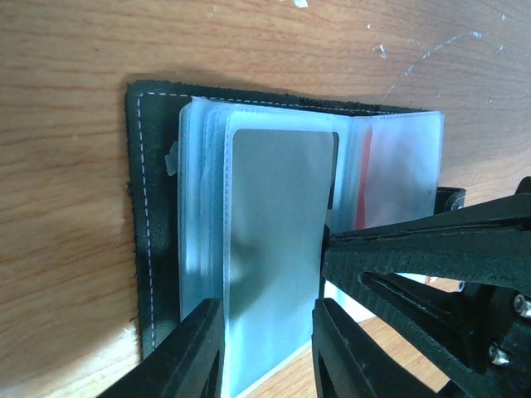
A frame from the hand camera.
- Which side is the card holder at (138, 215) on compared to the grey card at (280, 249) in the image, right or left?
- left
- Down or up — which way should the gripper shift in the frame to approach the grey card at (280, 249)?
- up
